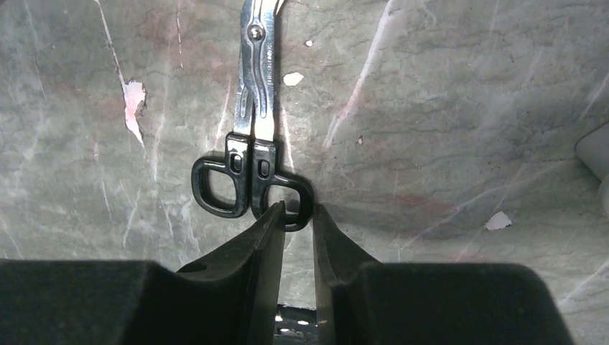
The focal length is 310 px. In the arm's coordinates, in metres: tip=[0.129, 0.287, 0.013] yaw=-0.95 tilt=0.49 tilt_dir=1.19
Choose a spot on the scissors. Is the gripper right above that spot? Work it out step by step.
Scissors: pixel (251, 144)
Going straight down, the gripper lands at: (299, 207)
Offset right in the picture ≈ -0.023 m
Offset up in the picture ≈ 0.030 m
Picture right, in the arm's axes = (cos(yaw), sin(yaw)) = (cos(-0.95), sin(-0.95)) = (0.582, -0.813)
Picture up, in the arm's axes = (-sin(yaw), cos(yaw)) = (0.813, 0.582)
Move = offset right * picture right + offset up * picture up = -0.023 * (0.582, -0.813) + 0.030 * (0.813, 0.582) = (0.011, 0.036) m
New position = tip + move = (0.129, 0.287) + (0.011, 0.036) = (0.140, 0.323) m
Length of the move = sqrt(0.011^2 + 0.036^2) = 0.038 m
Lined up (within 0.02 m)? 0.038 >= 0.02, so no
